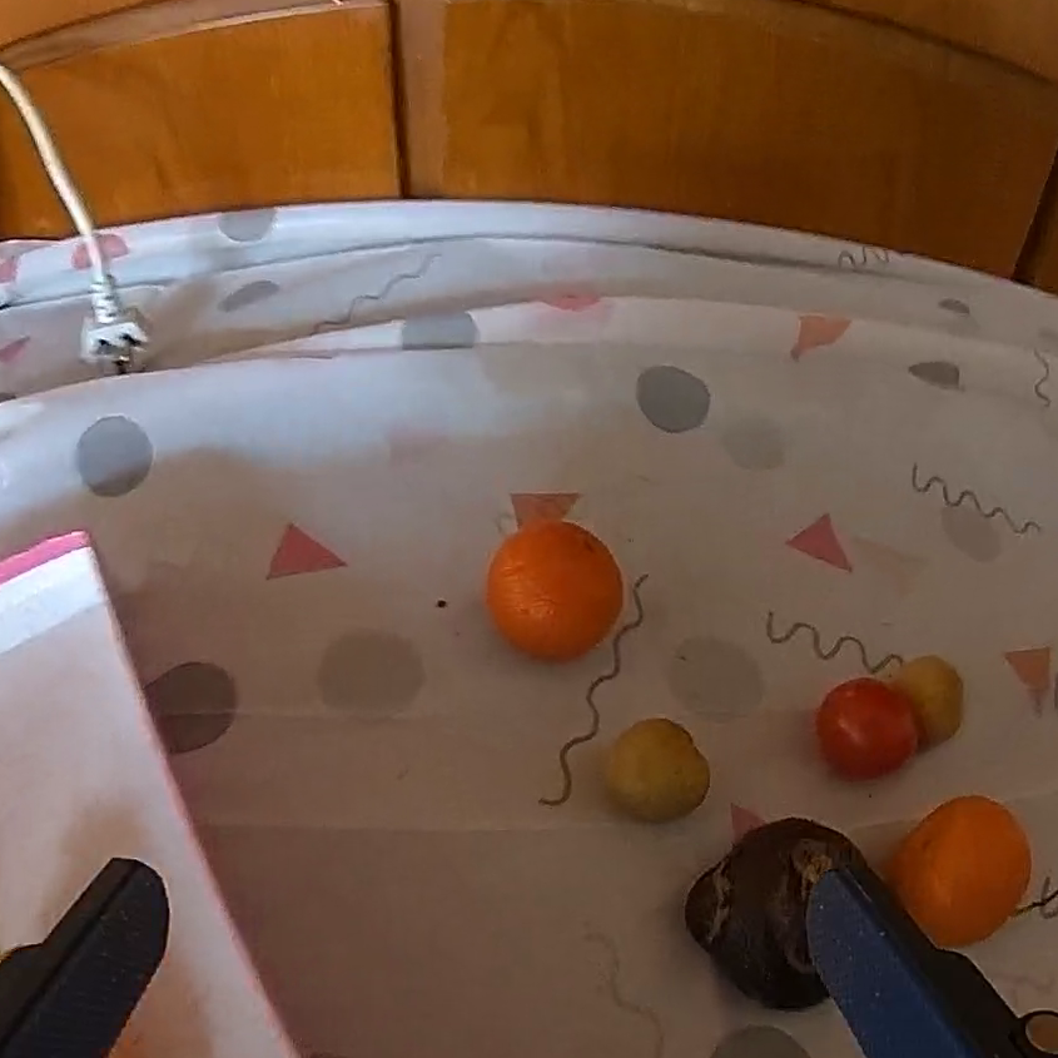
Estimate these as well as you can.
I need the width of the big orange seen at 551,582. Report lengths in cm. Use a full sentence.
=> The real width of the big orange seen at 551,582 is roughly 3.8 cm.
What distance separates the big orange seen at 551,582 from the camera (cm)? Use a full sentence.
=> The big orange seen at 551,582 is at a depth of 20.7 cm.
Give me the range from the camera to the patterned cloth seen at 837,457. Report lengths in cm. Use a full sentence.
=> In camera coordinates, the patterned cloth seen at 837,457 has a depth of 29.1 cm.
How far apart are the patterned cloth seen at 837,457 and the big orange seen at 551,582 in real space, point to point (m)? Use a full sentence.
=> distance from the patterned cloth seen at 837,457 to the big orange seen at 551,582 is roughly 0.165 m
